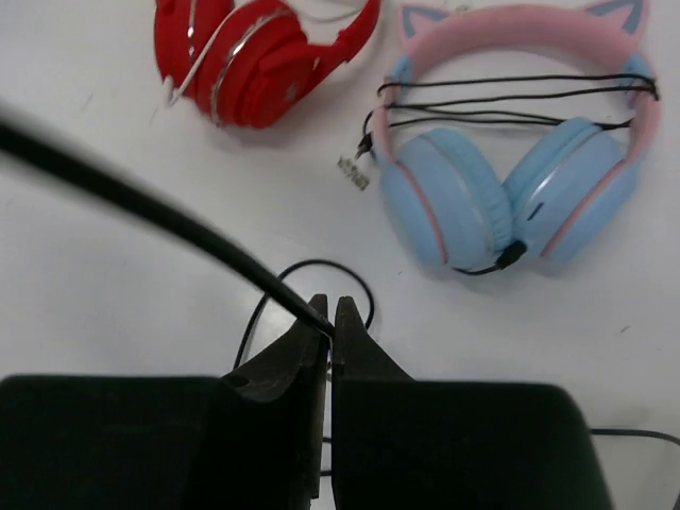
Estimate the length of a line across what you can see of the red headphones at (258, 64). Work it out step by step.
True size ~ 12.4 cm
Endpoints: (157, 64), (340, 64)
Size in pixels = 340 - 157 = 183 px
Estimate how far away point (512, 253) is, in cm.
22.2
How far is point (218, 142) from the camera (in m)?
0.33
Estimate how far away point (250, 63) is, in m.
0.26
